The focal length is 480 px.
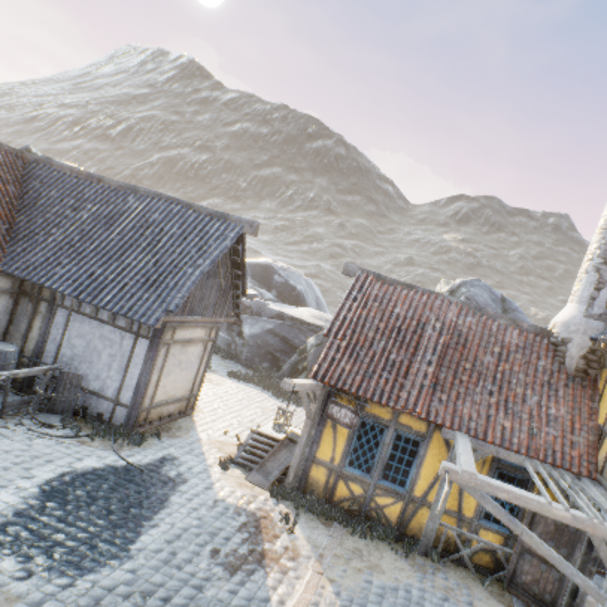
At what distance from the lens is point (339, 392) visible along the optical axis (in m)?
10.9

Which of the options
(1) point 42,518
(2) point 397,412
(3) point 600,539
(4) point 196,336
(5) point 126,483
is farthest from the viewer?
(4) point 196,336

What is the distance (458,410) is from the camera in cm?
1047

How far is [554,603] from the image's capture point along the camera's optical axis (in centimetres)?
903

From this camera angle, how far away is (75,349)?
13.1 m

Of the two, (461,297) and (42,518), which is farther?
(461,297)

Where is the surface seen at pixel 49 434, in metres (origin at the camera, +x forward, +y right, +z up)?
(11.32, -5.48, -2.92)

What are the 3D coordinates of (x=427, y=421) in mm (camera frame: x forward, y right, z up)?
(10707, 2904, -2749)

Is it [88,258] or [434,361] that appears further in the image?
[88,258]

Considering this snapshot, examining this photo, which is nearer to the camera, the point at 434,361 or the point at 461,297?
the point at 434,361

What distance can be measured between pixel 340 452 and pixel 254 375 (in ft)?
36.0

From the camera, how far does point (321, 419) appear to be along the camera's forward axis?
1140cm

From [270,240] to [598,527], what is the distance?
7187 centimetres

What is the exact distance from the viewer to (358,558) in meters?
9.55

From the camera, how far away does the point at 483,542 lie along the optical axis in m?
9.97

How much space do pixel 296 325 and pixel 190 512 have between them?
15917 mm

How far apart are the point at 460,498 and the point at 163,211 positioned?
10.8 meters

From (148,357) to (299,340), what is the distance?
1309cm

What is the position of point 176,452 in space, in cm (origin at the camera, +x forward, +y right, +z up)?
(1227, -304, -372)

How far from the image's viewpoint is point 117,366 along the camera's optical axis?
1274 centimetres

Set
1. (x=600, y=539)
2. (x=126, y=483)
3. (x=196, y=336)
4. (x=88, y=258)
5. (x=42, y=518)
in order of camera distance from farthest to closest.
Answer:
1. (x=196, y=336)
2. (x=88, y=258)
3. (x=126, y=483)
4. (x=42, y=518)
5. (x=600, y=539)

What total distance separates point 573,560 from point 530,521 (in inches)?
41.3

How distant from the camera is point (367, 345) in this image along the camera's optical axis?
11708mm
